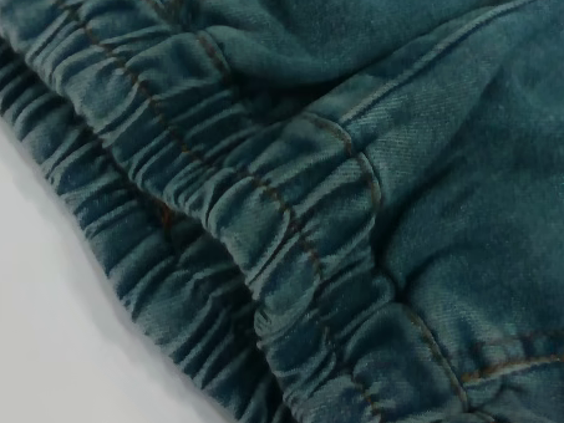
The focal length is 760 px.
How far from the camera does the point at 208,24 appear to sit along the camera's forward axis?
21.8cm

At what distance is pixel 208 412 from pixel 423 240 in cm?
7.6

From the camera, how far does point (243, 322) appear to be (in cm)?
20.1

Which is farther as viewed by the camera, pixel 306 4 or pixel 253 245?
pixel 306 4

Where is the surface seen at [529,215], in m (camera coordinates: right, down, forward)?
(0.072, 0.001, 0.226)

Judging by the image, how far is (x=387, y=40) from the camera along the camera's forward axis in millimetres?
228

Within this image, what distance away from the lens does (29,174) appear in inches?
8.06

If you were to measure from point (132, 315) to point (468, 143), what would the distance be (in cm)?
10.9

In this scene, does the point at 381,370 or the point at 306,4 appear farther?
the point at 306,4

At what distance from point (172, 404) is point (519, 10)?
159mm

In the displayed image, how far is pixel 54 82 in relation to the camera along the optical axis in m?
0.196

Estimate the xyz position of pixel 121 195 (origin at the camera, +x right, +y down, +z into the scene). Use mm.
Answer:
(-44, -4, 206)

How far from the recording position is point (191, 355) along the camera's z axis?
0.194 m

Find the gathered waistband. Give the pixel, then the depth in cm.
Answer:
[228,208], 19.4 cm

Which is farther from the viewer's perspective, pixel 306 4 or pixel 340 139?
pixel 306 4

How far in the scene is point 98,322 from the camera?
196 millimetres

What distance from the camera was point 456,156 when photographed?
0.738 feet

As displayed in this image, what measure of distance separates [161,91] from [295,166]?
0.136 feet
